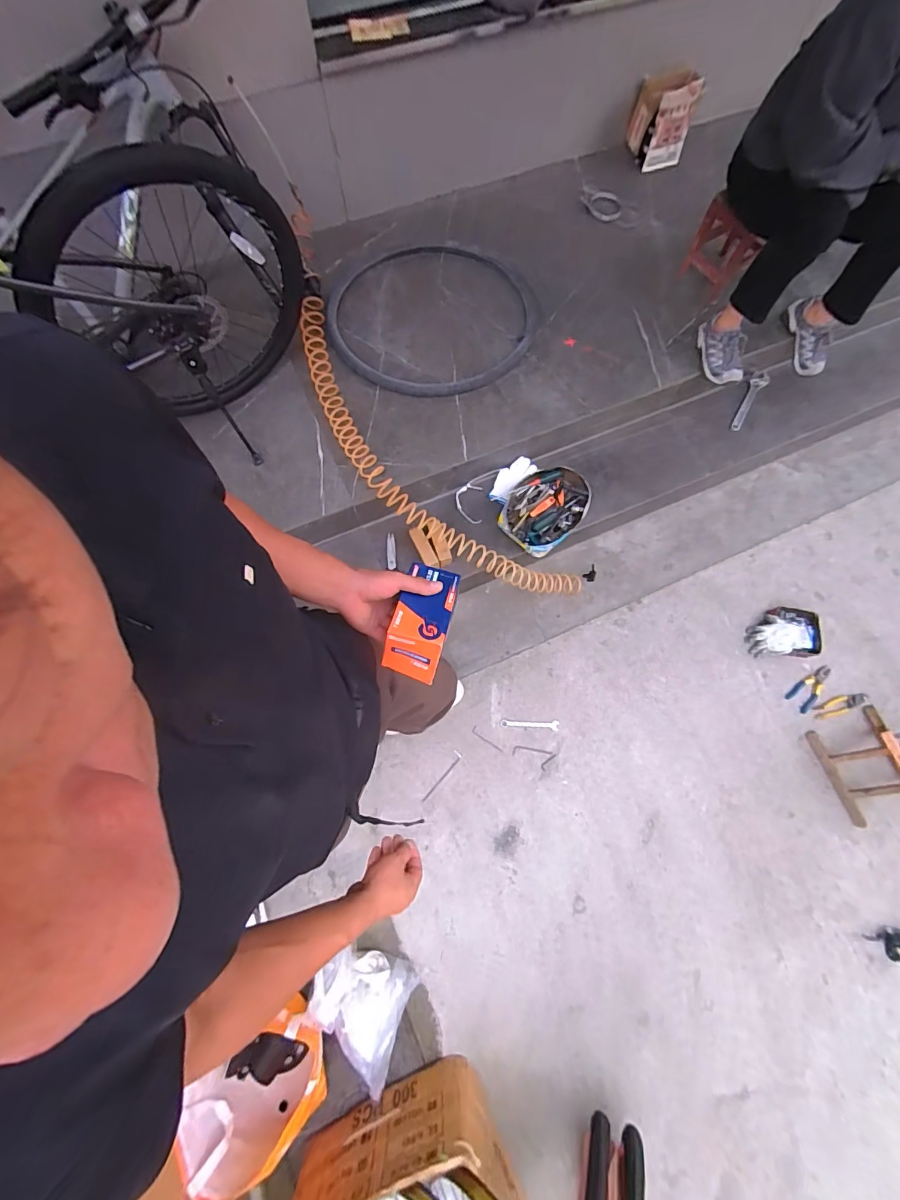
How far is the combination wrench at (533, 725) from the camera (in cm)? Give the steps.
Edge pixels: (500, 722), (559, 726)
Physical size across the line of sight ≈ 19.6 cm
Size in pixels = √((559 - 500)² + (726 - 722)²) = 59 px
Focal length ≈ 460 px
Depth = focal length · physical size / size in pixels = 460 · 19.6 / 59 = 152.8 cm
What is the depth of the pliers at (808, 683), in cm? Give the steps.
Edge pixels: (822, 666), (789, 700)
Physical size across the line of sight ≈ 15.9 cm
Size in pixels = √((822 - 789)² + (700 - 666)²) = 47 px
Depth = focal length · physical size / size in pixels = 460 · 15.9 / 47 = 155.6 cm
